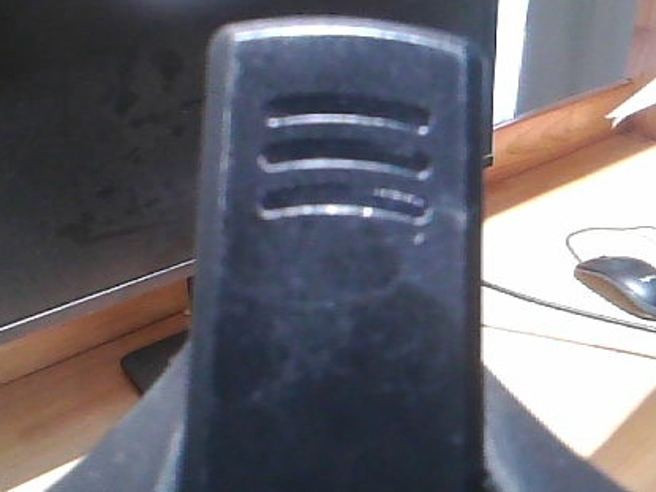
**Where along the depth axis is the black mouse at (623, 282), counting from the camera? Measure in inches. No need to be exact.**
32 inches.

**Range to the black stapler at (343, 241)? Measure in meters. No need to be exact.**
0.08 meters.

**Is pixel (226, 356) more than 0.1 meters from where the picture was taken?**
No.

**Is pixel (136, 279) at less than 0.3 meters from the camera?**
No.

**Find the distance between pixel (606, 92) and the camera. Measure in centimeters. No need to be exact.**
113 centimeters.

